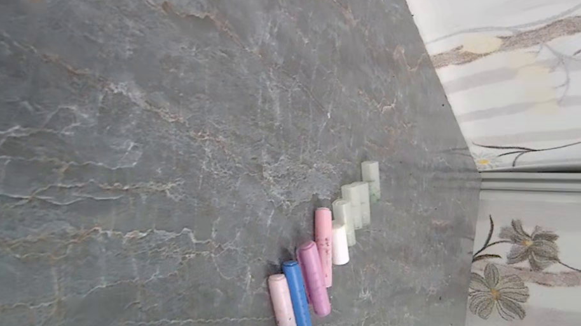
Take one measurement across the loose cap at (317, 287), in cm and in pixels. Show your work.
True size ≈ 5.7 cm
Edge pixels: (306, 242), (324, 316)
Size in the image = sqrt((324 - 306)^2 + (316 - 242)^2) = 76 px
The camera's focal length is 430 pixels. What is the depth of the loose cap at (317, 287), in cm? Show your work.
Distance from the camera = focal length * true size / size in the image = 430 * 5.7 / 76 = 32.2 cm
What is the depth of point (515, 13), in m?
0.519
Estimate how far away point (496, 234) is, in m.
0.852
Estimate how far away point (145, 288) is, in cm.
21.1
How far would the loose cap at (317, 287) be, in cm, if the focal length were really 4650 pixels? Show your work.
Distance from the camera = focal length * true size / size in the image = 4650 * 5.7 / 76 = 348.8 cm
